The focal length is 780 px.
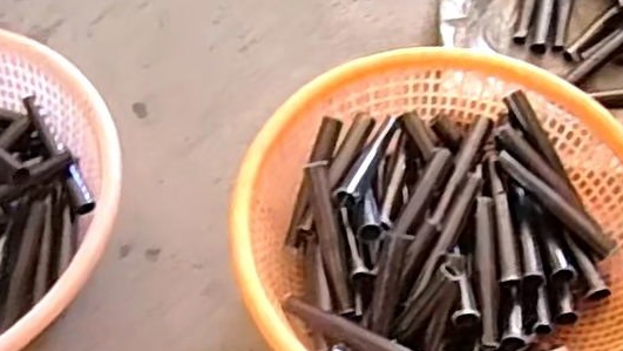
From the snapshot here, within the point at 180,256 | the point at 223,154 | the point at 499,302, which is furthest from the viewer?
the point at 223,154

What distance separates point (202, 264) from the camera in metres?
0.816

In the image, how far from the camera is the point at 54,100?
841mm

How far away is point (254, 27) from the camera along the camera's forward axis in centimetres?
99.7

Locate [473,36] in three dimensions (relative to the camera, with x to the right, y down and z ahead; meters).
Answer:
(0.197, -0.168, 0.953)

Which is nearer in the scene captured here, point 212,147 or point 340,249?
point 340,249

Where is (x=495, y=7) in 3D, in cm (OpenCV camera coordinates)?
(23.8, -21.6, 101.1)

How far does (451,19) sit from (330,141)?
25.9cm

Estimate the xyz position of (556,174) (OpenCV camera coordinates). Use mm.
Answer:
(251, -1, 793)

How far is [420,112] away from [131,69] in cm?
36.3

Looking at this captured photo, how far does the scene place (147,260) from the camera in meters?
0.822

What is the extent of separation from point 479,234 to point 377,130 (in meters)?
0.164

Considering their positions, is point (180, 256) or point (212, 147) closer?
point (180, 256)

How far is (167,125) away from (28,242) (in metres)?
0.225

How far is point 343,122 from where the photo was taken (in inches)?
32.62

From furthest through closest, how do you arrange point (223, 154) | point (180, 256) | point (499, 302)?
point (223, 154)
point (180, 256)
point (499, 302)

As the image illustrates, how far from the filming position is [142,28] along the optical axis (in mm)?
998

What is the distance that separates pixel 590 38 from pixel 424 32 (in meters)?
0.205

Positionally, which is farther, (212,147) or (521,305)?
(212,147)

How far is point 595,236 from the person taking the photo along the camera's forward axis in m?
0.771

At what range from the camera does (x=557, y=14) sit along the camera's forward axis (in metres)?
0.981

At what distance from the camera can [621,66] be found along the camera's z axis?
38.76 inches
